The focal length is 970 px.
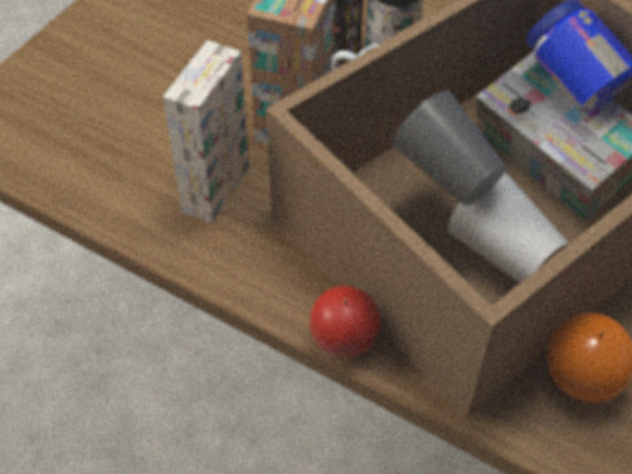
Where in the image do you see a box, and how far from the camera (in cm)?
[287,41], 96.2 cm

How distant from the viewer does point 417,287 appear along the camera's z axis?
85.4cm

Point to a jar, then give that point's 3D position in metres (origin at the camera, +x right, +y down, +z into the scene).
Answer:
(581,56), at (0.276, -0.187, 0.974)

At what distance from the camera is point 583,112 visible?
1036 mm

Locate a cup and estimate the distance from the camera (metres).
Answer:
(449, 149), 0.916 metres

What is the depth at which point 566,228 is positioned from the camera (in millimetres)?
1039

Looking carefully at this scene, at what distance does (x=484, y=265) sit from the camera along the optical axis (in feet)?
3.323

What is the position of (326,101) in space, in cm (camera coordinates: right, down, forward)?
(1.1, -13.3, 94.8)

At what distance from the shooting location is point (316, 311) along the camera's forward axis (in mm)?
927

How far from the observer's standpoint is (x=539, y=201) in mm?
1061

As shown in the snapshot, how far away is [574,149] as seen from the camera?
101.5 centimetres

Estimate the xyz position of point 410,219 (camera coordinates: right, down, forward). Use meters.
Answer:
(0.104, -0.020, 1.046)

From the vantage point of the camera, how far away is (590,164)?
100.4 cm
